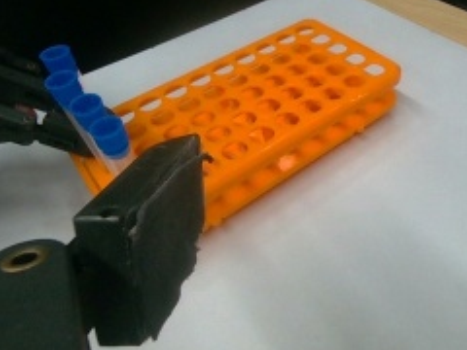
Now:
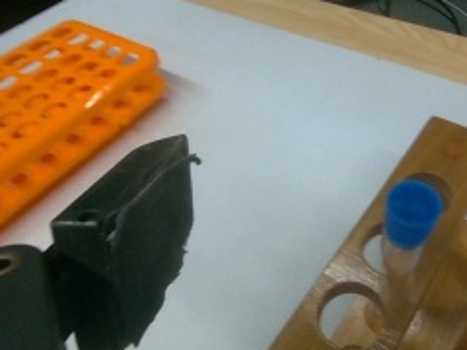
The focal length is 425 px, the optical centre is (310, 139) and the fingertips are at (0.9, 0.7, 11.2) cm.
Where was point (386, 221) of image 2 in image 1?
out of view
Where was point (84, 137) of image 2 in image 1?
[324, 136]
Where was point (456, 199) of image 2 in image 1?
out of view
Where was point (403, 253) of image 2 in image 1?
out of view
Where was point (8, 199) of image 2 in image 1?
[262, 181]
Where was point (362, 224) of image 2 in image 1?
out of view
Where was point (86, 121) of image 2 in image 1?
[333, 123]
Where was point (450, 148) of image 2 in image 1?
out of view
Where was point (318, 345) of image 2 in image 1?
out of view
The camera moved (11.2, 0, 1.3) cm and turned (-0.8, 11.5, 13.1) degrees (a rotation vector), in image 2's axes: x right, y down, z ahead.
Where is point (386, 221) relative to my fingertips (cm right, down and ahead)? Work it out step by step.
Match in image 1: out of view, so can't triangulate
Depth by eye ≈ 12.8 cm
Right of the camera = (x − centre x) × depth / focal length = (386 − 310) × 12.8 / 425 = 2.3 cm
Down from the camera = (y − centre y) × depth / focal length = (221 − 139) × 12.8 / 425 = 2.5 cm
Offset = (right, down, depth) − fingertips = (2.3, 2.5, 12.8) − (0.9, 0.7, 11.2) = (1.4, 1.8, 1.6) cm
Between the fingers? no
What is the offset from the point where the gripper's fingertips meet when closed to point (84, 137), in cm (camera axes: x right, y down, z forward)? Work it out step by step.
Match in image 1: (324, 136)
Lens distortion: small
Corrected for the turn = (324, 136) rotated by (0.8, -11.5, -13.1) degrees = (237, 137)
Shift in x = 237 − 84 = 153 px
Pixels from centre = 237 − 310 = -73 px
Depth = (focal length × move right − pixels from centre × move ahead) / shift = (425 × 11.2 − (-73) × 1.3) / 153 = (4760 − (-94.9)) / 153 = 4854.9 / 153 = 31.7 cm
Right of the camera ≈ -17.0 cm
Down from the camera ≈ -0.2 cm
Offset = (right, down, depth) − fingertips = (-17.0, -0.2, 31.7) − (0.9, 0.7, 11.2) = (-17.9, -0.9, 20.5) cm
Between the fingers? no
